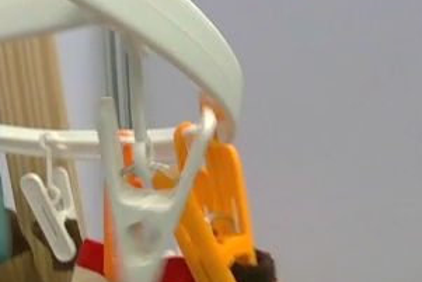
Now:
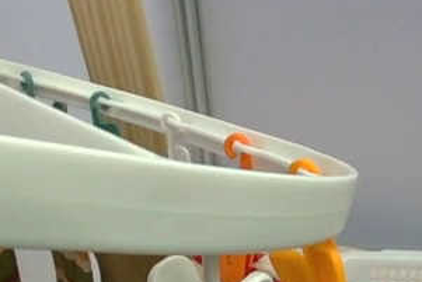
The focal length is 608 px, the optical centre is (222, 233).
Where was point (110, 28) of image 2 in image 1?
[25, 81]
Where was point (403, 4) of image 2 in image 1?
[321, 122]
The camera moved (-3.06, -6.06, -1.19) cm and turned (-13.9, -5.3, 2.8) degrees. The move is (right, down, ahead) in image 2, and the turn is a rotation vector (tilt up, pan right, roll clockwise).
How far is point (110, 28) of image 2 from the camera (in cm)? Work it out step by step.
Match in image 1: (25, 81)
Lens distortion: small
Without the rotation = (25, 81) rotated by (13.9, 5.3, -2.8) degrees = (59, -73)
Parallax in y = -73 - 28 = -101 px
Pixels from centre = -73 - 233 = -306 px
Depth = (focal length * move down - pixels from centre * move ahead) / parallax = (608 * (-6.06) - (-306) * (-1.19)) / (-101) = (-3684.48 - 364.14) / (-101) = -4048.62 / (-101) = 40.1 cm
